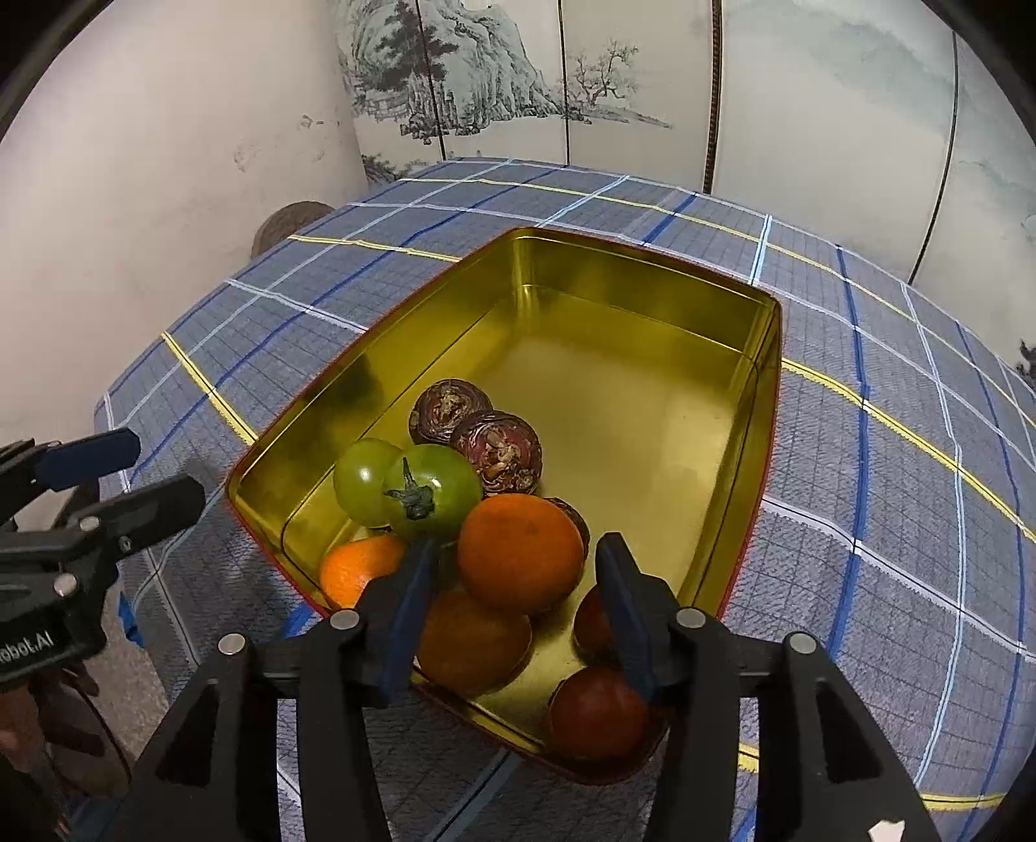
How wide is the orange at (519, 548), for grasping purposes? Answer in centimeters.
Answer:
3.7 cm
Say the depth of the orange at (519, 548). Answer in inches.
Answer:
4.2 in
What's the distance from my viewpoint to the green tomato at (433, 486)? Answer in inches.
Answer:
4.9 in
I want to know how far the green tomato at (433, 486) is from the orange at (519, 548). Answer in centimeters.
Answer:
3.5 cm
